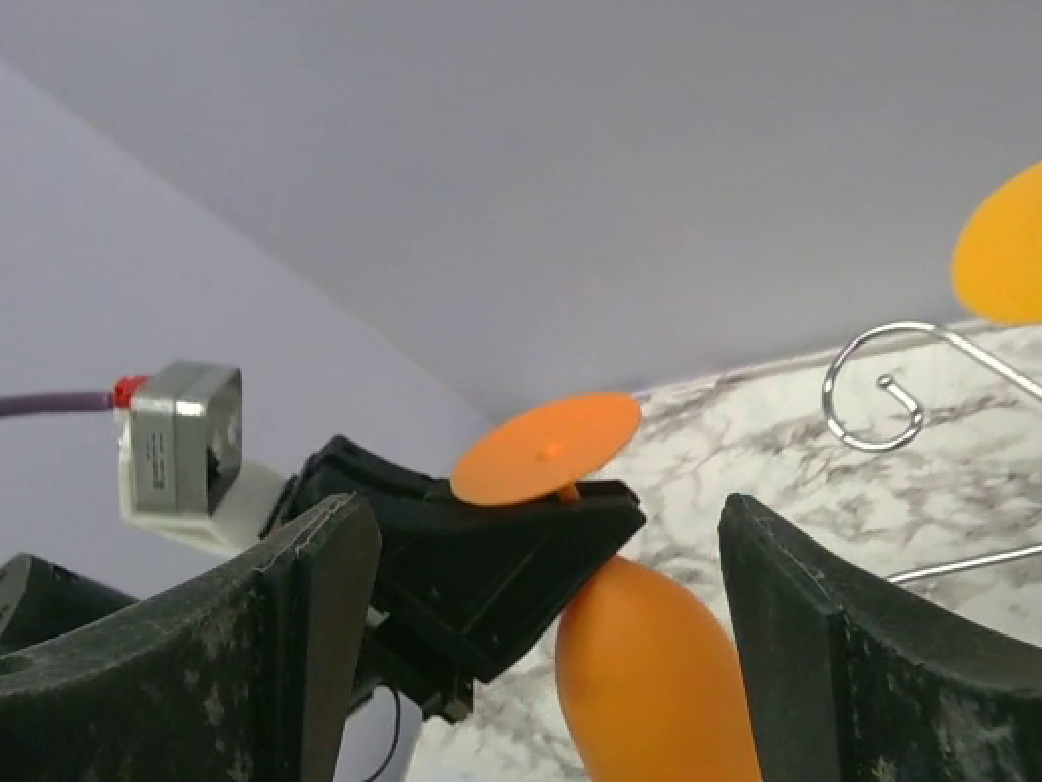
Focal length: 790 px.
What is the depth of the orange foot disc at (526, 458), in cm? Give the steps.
Physical size ≈ 7.3 cm
Endpoints: (453, 490), (639, 410)
Apparent size = √((639 − 453)² + (490 − 410)²) = 202 px
Distance from the camera = focal length × physical size ÷ apparent size = 790 × 7.3 ÷ 202 = 28.5 cm
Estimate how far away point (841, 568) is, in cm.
10.4
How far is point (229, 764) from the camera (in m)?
0.09
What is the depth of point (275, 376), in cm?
84.6
